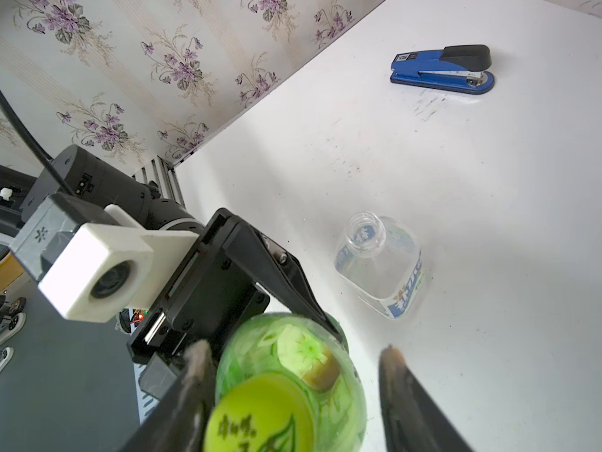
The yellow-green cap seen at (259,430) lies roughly 21 mm from the fingertips.
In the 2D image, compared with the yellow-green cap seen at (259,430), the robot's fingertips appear higher.
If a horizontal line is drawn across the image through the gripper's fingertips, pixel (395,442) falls below it.
